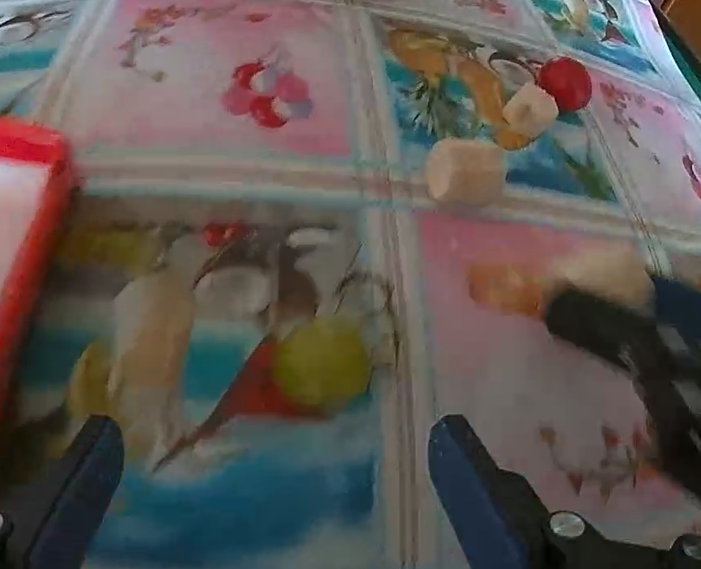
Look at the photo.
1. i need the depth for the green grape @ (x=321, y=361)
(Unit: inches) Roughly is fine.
5
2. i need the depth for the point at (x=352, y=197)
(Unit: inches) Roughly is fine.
7
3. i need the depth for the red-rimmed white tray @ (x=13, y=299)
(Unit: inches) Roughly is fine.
4
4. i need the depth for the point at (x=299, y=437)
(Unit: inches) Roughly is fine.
6
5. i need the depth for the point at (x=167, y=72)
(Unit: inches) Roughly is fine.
8
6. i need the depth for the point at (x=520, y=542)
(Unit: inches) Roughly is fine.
3
